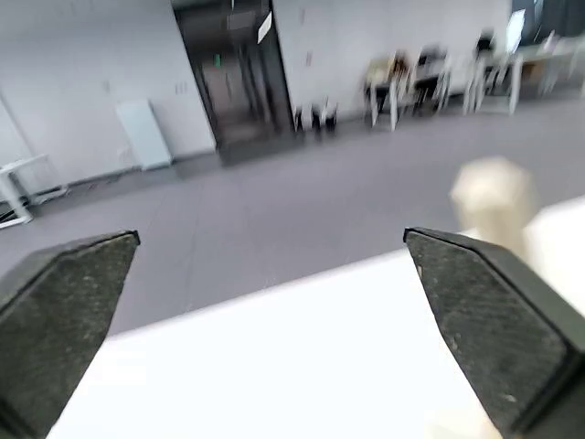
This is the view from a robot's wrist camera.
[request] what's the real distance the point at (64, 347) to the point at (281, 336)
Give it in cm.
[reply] 29.8 centimetres.
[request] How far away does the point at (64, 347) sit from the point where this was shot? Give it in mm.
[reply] 63 millimetres.
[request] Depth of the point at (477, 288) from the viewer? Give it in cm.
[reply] 6.3 centimetres.
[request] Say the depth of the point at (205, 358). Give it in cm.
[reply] 34.1 centimetres.
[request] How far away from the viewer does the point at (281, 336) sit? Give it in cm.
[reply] 34.0 centimetres.
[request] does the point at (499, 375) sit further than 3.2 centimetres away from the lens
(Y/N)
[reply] Y.
